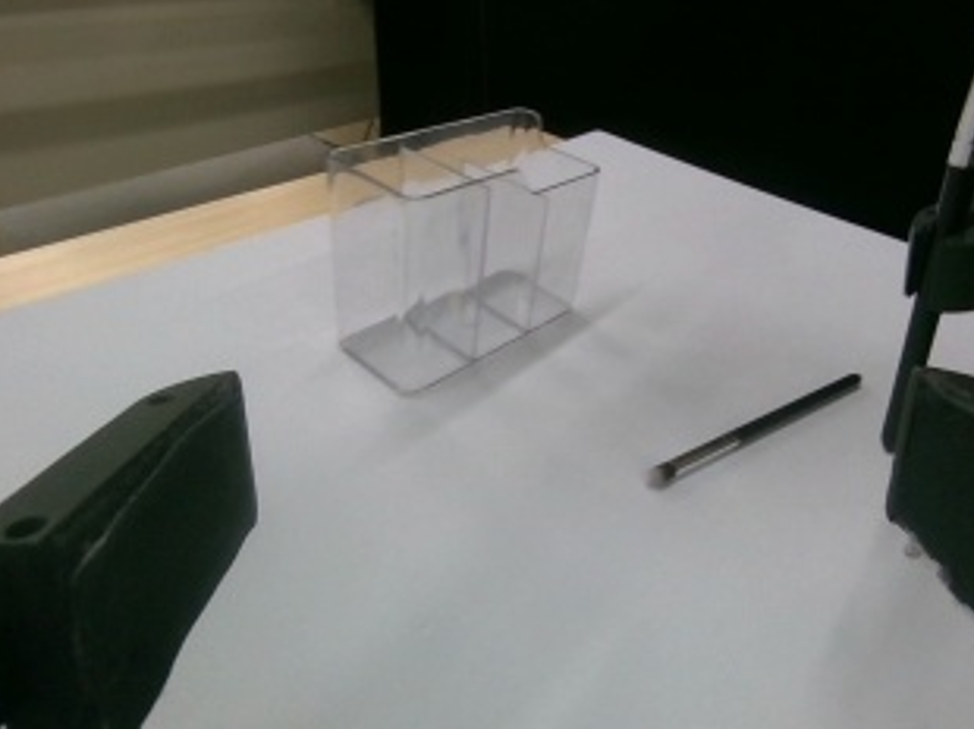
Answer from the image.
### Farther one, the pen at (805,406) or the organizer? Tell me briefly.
That would be the pen.

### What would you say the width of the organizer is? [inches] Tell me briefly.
It measures about 5.3 inches.

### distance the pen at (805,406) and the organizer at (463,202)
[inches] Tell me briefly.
Close to 7.7 inches.

